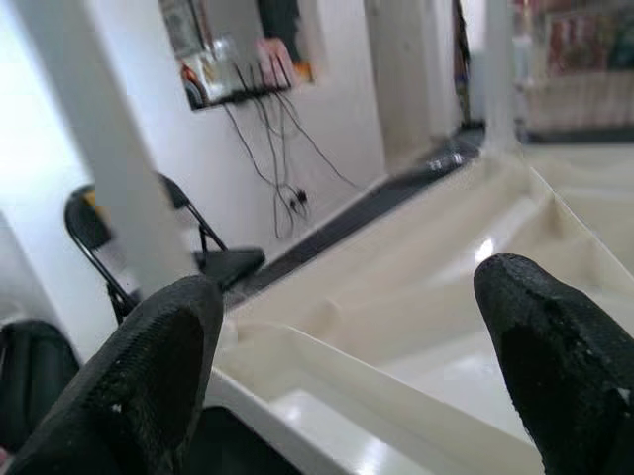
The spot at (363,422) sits 19.8 centimeters from the camera.
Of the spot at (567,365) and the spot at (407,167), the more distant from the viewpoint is the spot at (407,167).
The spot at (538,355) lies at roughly 7.3 centimeters from the camera.
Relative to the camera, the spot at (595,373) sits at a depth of 6.0 centimeters.
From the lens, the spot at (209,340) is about 9.0 centimeters away.
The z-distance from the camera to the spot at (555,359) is 6.8 centimeters.
